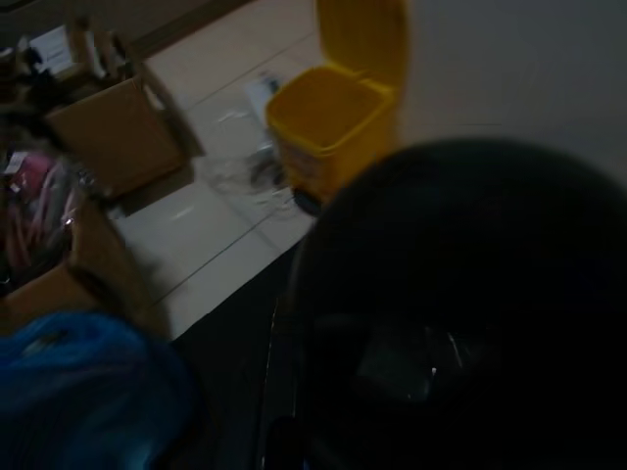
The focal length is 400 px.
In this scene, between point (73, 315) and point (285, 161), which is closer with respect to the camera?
point (73, 315)

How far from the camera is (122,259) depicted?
2.831ft

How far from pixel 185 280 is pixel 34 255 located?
14.05 inches

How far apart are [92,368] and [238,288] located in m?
0.405

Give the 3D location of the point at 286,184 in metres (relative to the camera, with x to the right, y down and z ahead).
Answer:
(-0.088, -0.141, 1.128)

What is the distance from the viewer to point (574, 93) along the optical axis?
1.912 feet

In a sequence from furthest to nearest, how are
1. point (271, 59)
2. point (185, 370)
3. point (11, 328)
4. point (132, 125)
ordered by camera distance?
1. point (271, 59)
2. point (132, 125)
3. point (185, 370)
4. point (11, 328)

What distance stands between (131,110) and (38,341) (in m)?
0.627

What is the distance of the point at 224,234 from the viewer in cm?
108.7

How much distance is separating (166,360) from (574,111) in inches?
31.91

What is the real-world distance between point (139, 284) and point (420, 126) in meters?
0.724

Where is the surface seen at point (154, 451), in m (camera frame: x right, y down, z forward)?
(-0.311, 0.414, 0.754)

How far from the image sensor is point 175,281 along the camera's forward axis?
101.7 centimetres

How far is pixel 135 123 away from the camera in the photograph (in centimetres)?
103.8

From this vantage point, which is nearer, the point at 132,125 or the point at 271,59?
the point at 132,125

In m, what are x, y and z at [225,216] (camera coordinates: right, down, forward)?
(-0.258, -0.050, 1.121)

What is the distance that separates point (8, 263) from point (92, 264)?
15.4 cm

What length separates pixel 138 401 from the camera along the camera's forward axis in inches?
26.96

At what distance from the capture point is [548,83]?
0.605 meters

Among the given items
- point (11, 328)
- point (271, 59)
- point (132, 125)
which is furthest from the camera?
point (271, 59)

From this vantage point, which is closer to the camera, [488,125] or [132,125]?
[488,125]

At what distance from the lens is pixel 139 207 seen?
1.181m

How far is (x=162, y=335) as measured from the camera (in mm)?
901
